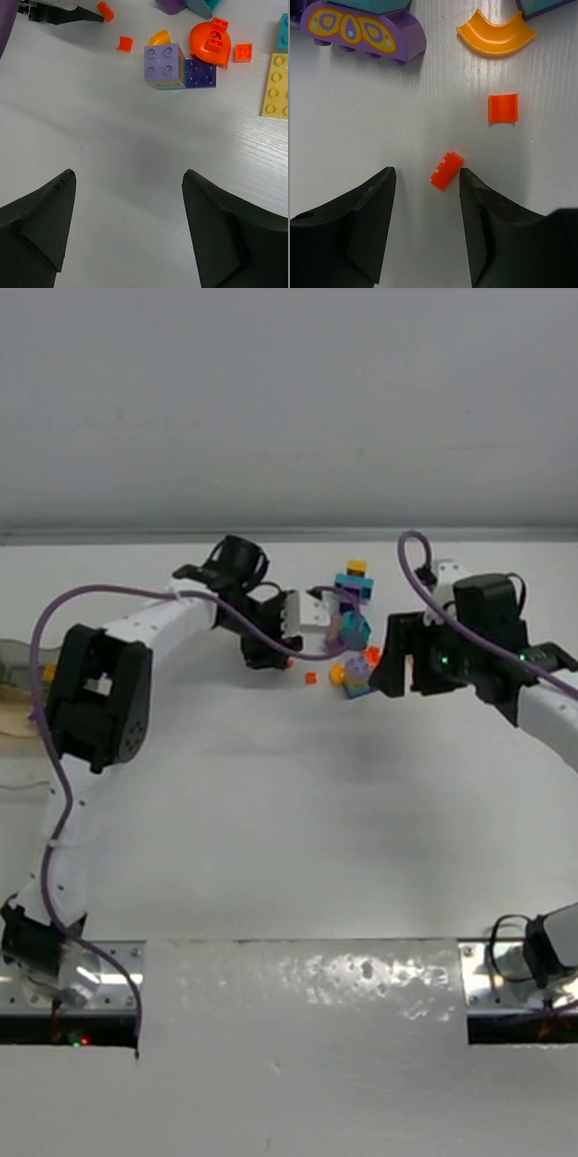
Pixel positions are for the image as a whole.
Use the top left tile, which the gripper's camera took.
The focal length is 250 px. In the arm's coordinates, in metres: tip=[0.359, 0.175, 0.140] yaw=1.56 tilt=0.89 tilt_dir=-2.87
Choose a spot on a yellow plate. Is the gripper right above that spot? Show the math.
Yellow plate: pixel (286, 86)
Where the gripper would land: (174, 155)
Error right in the picture ~ 0.114 m
Error up in the picture ~ 0.071 m
Picture right, in the arm's axes = (cos(yaw), sin(yaw)) = (cos(1.56), sin(1.56)) = (0.011, 1.000)
Picture up, in the arm's axes = (-sin(yaw), cos(yaw)) = (-1.000, 0.011)
Move = error right * picture right + error up * picture up = 0.114 * (0.011, 1.000) + 0.071 * (-1.000, 0.011) = (-0.070, 0.115) m
New position = tip + move = (0.359, 0.175) + (-0.070, 0.115) = (0.289, 0.290) m
Length of the move = sqrt((-0.070)**2 + 0.115**2) = 0.135 m
Lined up (within 0.02 m)? 0.135 >= 0.02, so no
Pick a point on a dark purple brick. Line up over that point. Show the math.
Dark purple brick: pixel (200, 73)
Where the gripper would land: (174, 155)
Error right in the picture ~ 0.032 m
Error up in the picture ~ 0.091 m
Picture right, in the arm's axes = (cos(yaw), sin(yaw)) = (cos(1.56), sin(1.56)) = (0.011, 1.000)
Picture up, in the arm's axes = (-sin(yaw), cos(yaw)) = (-1.000, 0.011)
Move = error right * picture right + error up * picture up = 0.032 * (0.011, 1.000) + 0.091 * (-1.000, 0.011) = (-0.091, 0.033) m
New position = tip + move = (0.359, 0.175) + (-0.091, 0.033) = (0.268, 0.208) m
Length of the move = sqrt((-0.091)**2 + 0.033**2) = 0.097 m
Lined up before moving (within 0.02 m)? 0.097 >= 0.02, so no
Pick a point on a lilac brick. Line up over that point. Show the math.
Lilac brick: pixel (164, 63)
Where the gripper would land: (174, 155)
Error right in the picture ~ 0.004 m
Error up in the picture ~ 0.089 m
Picture right, in the arm's axes = (cos(yaw), sin(yaw)) = (cos(1.56), sin(1.56)) = (0.011, 1.000)
Picture up, in the arm's axes = (-sin(yaw), cos(yaw)) = (-1.000, 0.011)
Move = error right * picture right + error up * picture up = 0.004 * (0.011, 1.000) + 0.089 * (-1.000, 0.011) = (-0.089, 0.005) m
New position = tip + move = (0.359, 0.175) + (-0.089, 0.005) = (0.270, 0.180) m
Length of the move = sqrt((-0.089)**2 + 0.005**2) = 0.089 m
Lined up before moving (within 0.02 m)? 0.089 >= 0.02, so no
